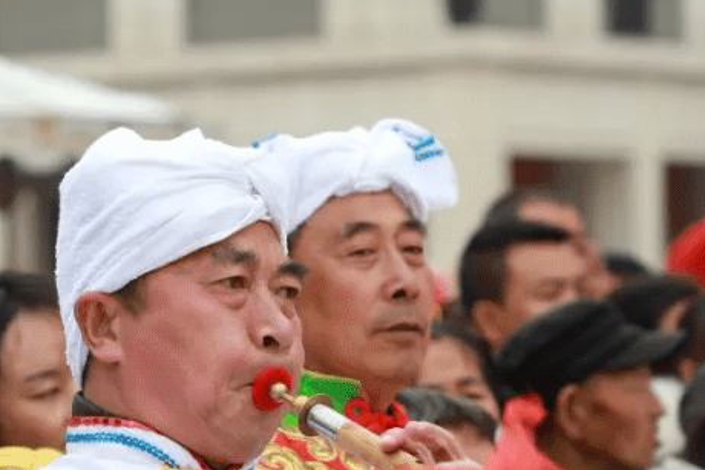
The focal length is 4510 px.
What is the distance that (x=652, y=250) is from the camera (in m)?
51.6

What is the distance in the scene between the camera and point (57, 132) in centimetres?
2073

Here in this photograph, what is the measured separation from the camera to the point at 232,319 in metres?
6.77

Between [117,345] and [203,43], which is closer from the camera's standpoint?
[117,345]

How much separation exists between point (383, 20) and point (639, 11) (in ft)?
14.9

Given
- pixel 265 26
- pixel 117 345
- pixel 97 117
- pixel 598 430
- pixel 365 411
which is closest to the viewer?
pixel 117 345

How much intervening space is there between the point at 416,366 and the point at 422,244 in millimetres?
411

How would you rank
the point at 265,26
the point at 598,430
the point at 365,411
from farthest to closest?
1. the point at 265,26
2. the point at 598,430
3. the point at 365,411

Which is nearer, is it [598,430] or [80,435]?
[80,435]

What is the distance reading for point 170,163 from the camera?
6763 mm

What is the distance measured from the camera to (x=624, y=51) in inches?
2026

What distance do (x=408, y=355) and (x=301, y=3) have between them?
4135 centimetres

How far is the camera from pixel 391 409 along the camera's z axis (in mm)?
9511

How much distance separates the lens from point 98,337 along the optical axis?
274 inches

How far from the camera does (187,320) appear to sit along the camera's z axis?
266 inches

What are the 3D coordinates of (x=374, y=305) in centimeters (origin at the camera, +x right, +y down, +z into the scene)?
(5, 14, 919)

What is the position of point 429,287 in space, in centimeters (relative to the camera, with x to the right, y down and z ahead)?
(16, 11, 943)

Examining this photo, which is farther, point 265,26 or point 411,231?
point 265,26

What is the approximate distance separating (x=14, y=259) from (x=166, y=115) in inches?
641

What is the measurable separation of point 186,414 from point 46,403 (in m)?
3.45

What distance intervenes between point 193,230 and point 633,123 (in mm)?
45225

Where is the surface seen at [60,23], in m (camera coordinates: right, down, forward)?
(-3.37, -2.44, 52.07)

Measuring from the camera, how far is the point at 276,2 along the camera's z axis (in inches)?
1989
